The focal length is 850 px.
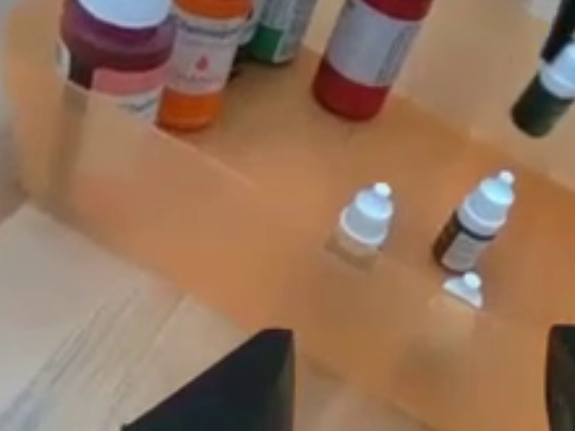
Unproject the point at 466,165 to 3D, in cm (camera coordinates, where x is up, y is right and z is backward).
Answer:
(2.3, 8.5, -39.6)

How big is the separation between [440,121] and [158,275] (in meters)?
0.179

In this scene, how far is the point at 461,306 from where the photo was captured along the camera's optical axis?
0.248 metres

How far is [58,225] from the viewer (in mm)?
303

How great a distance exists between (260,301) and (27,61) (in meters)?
0.106

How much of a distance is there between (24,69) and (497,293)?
7.89 inches

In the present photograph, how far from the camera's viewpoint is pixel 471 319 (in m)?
0.249

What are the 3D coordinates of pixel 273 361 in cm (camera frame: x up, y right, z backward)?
(-1.6, -0.1, -9.4)

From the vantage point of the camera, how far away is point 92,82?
26.3 cm

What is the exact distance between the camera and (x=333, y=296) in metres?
0.271

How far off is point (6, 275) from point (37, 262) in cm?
1.1

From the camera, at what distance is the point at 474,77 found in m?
0.398

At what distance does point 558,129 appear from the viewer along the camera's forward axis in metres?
0.397

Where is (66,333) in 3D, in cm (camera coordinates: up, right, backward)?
(-3.7, -6.9, -27.5)

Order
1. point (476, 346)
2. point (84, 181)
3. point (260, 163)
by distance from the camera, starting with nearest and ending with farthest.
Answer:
point (476, 346) < point (84, 181) < point (260, 163)

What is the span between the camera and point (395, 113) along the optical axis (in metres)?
0.405

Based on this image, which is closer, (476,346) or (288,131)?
(476,346)

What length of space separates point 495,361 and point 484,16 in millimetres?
183

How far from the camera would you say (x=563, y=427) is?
94mm

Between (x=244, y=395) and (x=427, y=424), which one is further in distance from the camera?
(x=427, y=424)

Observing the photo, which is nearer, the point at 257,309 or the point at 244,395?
the point at 244,395

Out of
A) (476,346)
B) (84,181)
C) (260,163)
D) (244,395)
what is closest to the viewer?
(244,395)

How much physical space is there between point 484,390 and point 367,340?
41mm
